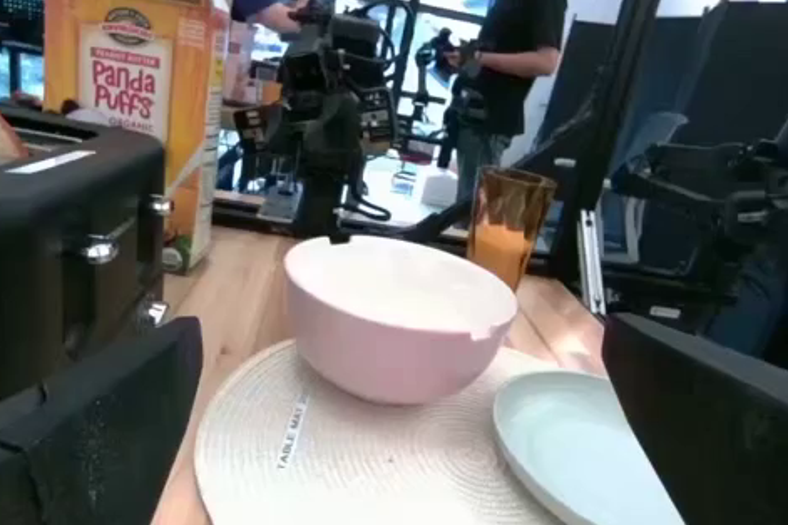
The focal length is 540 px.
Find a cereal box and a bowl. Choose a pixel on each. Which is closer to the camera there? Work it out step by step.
Cereal box: at (136, 14), depth ~ 47.1 cm
Bowl: at (373, 346), depth ~ 35.2 cm
Comparison: 35.2 < 47.1
Answer: bowl
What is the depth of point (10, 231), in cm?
22.5
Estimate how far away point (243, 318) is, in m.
0.509
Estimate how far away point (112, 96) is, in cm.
50.9
